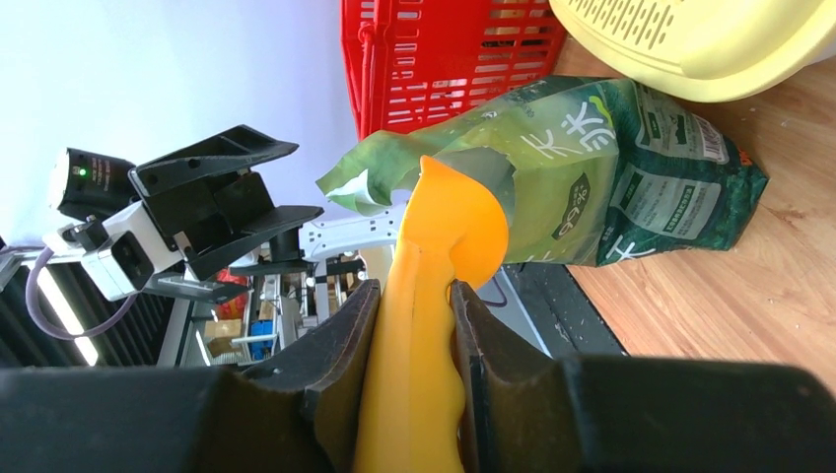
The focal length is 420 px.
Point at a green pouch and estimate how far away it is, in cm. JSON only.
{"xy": [611, 168], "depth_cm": 27.0}
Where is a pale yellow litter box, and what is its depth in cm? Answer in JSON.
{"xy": [690, 49], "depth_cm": 22.8}
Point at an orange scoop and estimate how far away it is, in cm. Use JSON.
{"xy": [449, 227], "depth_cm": 16.7}
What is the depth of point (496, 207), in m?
0.185
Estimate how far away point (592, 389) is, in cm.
3.9
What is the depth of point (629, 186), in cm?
29.0
